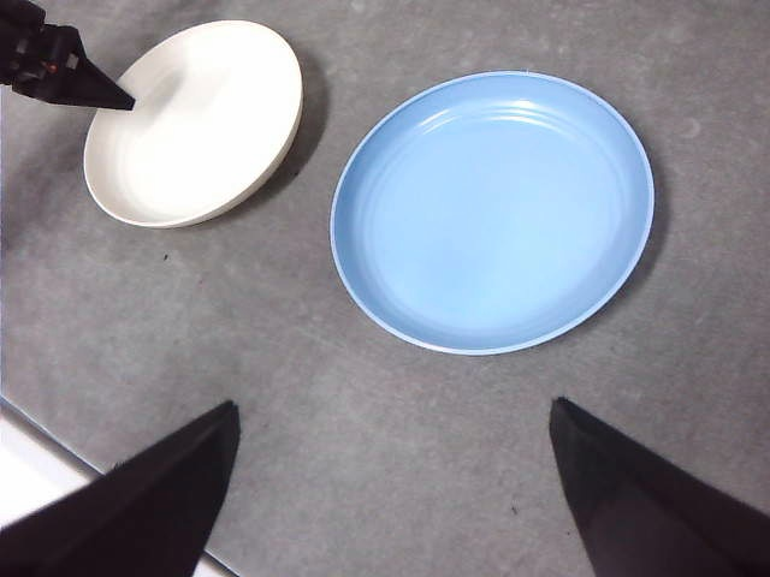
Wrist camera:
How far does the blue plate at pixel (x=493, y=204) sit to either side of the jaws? right 66 mm
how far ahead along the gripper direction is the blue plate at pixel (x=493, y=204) 252 mm
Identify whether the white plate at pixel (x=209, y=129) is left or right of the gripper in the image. left
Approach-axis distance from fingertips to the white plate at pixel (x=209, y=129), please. 364 mm
